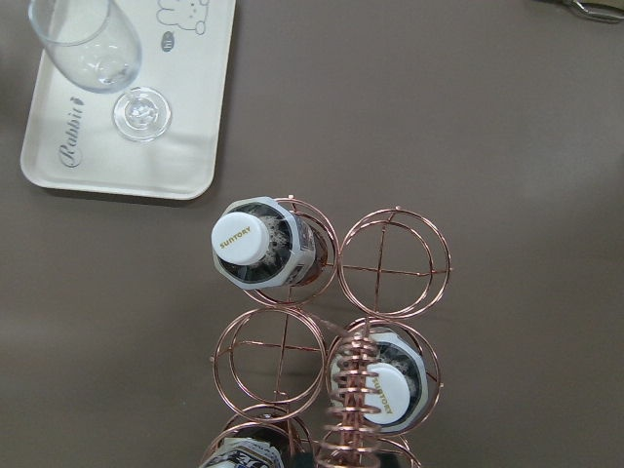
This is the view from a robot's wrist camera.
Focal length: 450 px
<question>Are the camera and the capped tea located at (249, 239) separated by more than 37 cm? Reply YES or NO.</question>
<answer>NO</answer>
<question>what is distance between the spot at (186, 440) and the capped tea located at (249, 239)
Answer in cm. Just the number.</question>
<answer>31.7</answer>
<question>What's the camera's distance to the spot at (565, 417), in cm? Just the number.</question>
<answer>53.0</answer>
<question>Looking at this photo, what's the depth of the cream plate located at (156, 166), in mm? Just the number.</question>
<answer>544</answer>
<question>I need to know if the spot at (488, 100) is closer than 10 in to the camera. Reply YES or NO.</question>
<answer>NO</answer>
